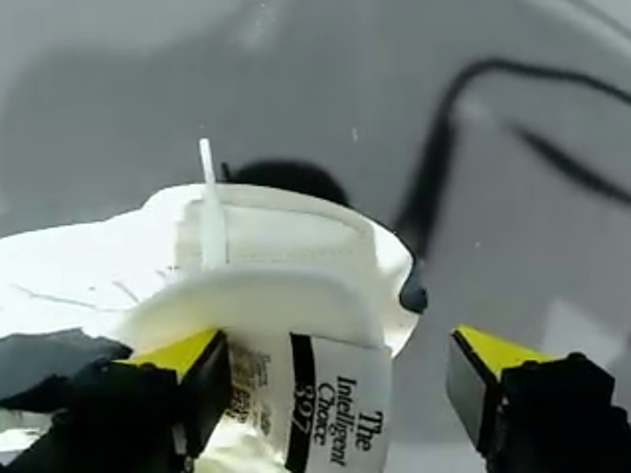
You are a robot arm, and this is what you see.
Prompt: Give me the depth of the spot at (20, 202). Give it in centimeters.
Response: ~17.8 cm

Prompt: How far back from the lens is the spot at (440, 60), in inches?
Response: ~7.8 in

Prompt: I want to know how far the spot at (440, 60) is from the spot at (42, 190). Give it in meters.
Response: ~0.217 m

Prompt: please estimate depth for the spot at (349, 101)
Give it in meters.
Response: ~0.195 m

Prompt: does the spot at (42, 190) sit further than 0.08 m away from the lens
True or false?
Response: true

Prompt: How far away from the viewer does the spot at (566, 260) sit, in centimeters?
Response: ~22.3 cm

